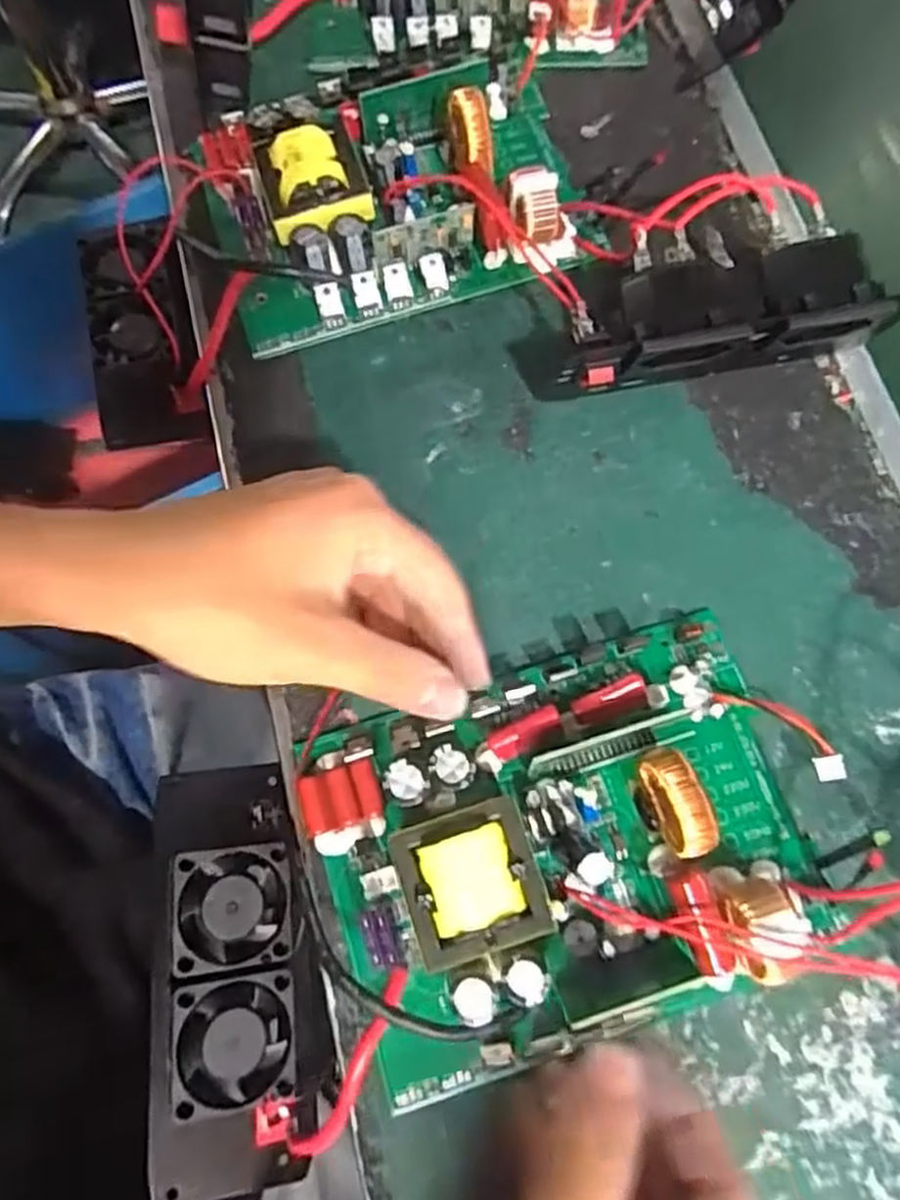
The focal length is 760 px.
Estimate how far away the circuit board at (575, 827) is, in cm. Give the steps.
Endpoints: (341, 923), (839, 755)
Actual span ≈ 18.2 cm
Apparent span = √((839 - 341)² + (923 - 755)²) = 526 px
Depth = focal length × actual span / apparent span = 760 × 18.2 / 526 = 26.3 cm
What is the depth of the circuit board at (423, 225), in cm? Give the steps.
Endpoints: (226, 258), (560, 160)
Actual span ≈ 15.8 cm
Apparent span = √((560 - 226)² + (258 - 160)²) = 348 px
Depth = focal length × actual span / apparent span = 760 × 15.8 / 348 = 34.5 cm
